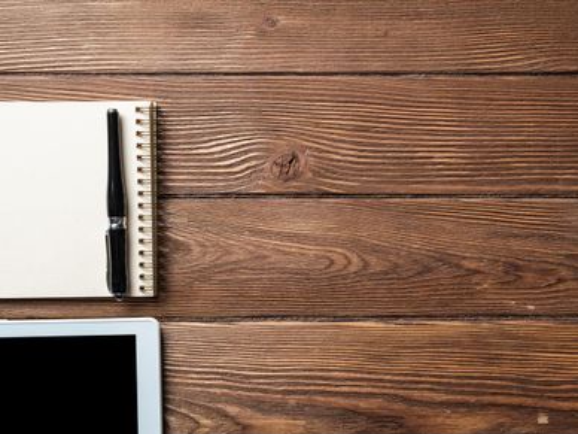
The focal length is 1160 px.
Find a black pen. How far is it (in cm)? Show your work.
Location: (116, 214)
Opposite edges: (113, 109), (118, 297)
Size in pixels = √((118 − 113)² + (297 − 109)²) = 188 px
Physical size ≈ 14.1 cm
Distance = focal length × physical size ÷ size in pixels = 1160 × 14.1 ÷ 188 = 87.0 cm
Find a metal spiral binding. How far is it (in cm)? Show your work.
Location: (146, 196)
Opposite edges: (145, 106), (146, 294)
Size in pixels = √((146 − 145)² + (294 − 106)²) = 188 px
Physical size ≈ 14.3 cm
Distance = focal length × physical size ÷ size in pixels = 1160 × 14.3 ÷ 188 = 88.2 cm
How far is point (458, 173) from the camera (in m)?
0.90
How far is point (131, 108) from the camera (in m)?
0.89
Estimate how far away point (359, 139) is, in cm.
89.9
